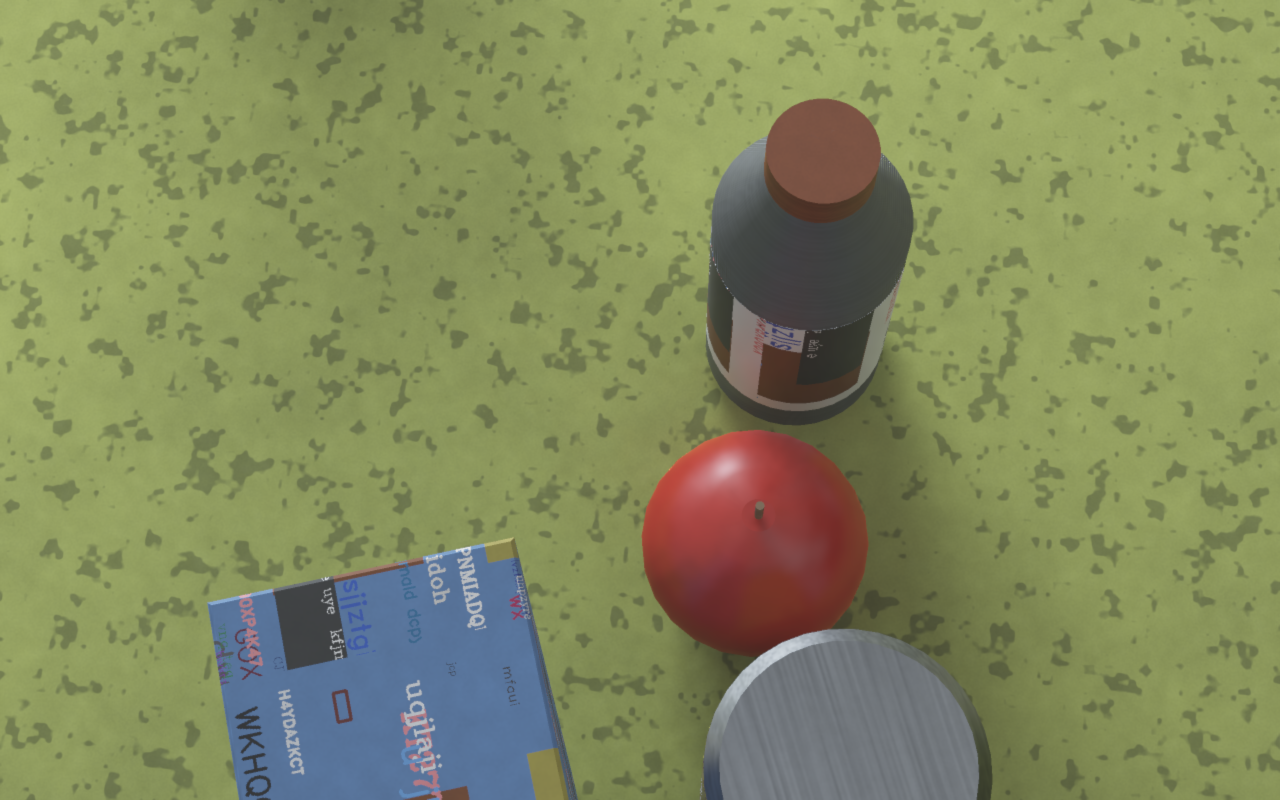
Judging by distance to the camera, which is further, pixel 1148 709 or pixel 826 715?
pixel 1148 709

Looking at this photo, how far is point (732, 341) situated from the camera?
672 millimetres

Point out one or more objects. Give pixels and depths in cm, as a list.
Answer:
- bottle (805, 264): 61.0 cm

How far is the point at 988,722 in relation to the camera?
2.257 feet

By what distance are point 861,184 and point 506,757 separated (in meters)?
0.24

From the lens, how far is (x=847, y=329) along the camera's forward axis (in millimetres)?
640

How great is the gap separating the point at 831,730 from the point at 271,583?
209 mm

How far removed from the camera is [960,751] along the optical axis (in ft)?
1.89

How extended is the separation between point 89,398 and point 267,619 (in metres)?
0.34

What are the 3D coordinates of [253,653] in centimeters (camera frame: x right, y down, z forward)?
(-6.8, 4.5, 40.0)

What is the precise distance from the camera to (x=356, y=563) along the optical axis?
2.315 ft

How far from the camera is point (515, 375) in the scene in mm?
725

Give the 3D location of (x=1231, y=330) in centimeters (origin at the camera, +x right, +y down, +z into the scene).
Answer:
(19.0, -2.2, 72.7)

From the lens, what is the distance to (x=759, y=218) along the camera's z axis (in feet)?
2.00

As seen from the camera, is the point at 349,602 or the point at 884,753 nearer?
the point at 349,602

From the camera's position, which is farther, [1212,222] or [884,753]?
[1212,222]

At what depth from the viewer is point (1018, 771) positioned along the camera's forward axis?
2.241 ft

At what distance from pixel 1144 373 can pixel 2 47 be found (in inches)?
15.56
